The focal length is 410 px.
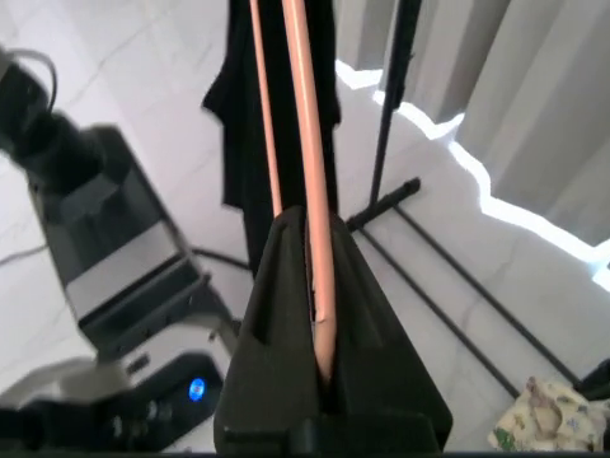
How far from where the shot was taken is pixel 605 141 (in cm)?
94.4

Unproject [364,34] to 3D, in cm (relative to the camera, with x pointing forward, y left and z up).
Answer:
(150.4, -21.1, 70.5)

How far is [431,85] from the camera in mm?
1358

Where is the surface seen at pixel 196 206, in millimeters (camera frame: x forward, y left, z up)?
(1401, 380, 78)

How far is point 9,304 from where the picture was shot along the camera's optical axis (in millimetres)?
1185

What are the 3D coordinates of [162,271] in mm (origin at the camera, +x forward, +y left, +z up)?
(445, 160, -47)

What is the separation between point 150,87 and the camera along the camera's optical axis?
67.21 inches

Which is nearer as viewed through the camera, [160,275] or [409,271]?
[160,275]

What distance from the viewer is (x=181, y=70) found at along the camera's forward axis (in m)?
1.734

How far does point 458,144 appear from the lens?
138.9cm

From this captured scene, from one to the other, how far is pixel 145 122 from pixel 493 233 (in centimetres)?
134.3

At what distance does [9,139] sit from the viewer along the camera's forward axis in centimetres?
39.4

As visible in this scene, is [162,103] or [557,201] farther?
[162,103]

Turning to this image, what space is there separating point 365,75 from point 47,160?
139.6cm

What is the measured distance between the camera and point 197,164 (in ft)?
4.892

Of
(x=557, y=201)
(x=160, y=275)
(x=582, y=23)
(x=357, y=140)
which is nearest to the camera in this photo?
(x=160, y=275)

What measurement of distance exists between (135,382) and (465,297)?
41.39 inches

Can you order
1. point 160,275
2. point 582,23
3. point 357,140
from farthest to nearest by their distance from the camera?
point 357,140
point 582,23
point 160,275

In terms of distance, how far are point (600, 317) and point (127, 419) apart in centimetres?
125.1

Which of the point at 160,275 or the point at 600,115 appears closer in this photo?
the point at 160,275

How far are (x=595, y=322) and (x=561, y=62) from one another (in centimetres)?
70.0

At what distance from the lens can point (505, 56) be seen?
106.0 cm

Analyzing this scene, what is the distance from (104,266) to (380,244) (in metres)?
0.994
